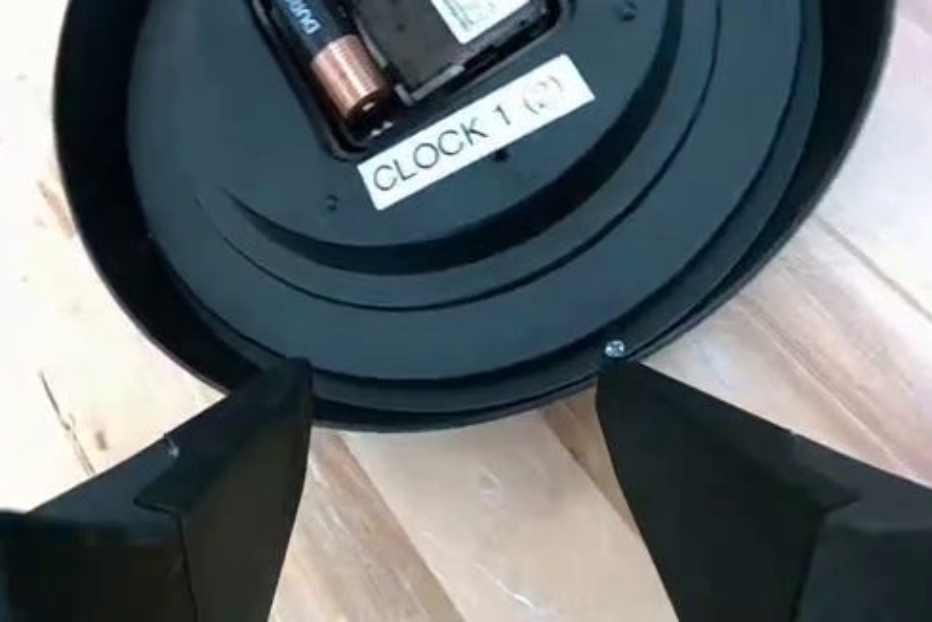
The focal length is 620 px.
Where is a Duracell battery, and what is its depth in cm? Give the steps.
Position in the image: (324, 37)
Opposite edges: (293, 39), (338, 10)
Span in pixels = √((338 − 293)² + (39 − 10)²) = 54 px
Physical span ≈ 1.3 cm
Distance = focal length × physical span ÷ span in pixels = 620 × 1.3 ÷ 54 = 14.9 cm
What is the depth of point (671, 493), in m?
0.08
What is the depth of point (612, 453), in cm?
10.0
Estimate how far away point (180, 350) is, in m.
0.15
